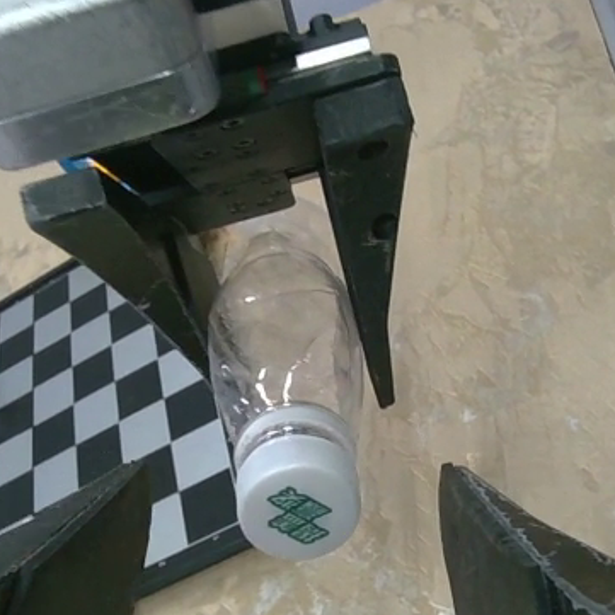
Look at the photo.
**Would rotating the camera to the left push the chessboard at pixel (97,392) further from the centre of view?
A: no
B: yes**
A: no

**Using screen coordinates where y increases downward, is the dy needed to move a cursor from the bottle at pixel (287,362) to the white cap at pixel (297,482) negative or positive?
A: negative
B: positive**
B: positive

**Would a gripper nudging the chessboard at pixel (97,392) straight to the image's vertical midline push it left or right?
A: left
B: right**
B: right

